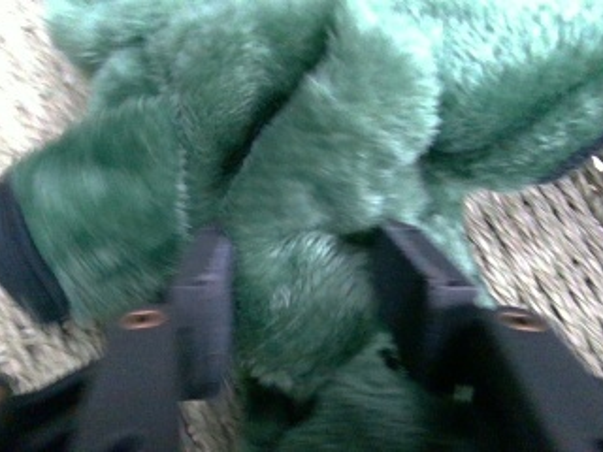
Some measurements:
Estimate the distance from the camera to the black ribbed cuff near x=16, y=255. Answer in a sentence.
The black ribbed cuff near x=16, y=255 lies at roughly 9.1cm from the camera.

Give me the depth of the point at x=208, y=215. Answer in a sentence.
The depth at the point at x=208, y=215 is 9.7cm.

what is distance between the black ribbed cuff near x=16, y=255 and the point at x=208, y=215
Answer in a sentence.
Going straight from the black ribbed cuff near x=16, y=255 to the point at x=208, y=215 covers 4.7cm.

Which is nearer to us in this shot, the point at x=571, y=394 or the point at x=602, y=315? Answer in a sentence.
Weighing the point at x=571, y=394 against the point at x=602, y=315 for camera distance, the nearer is the point at x=571, y=394.

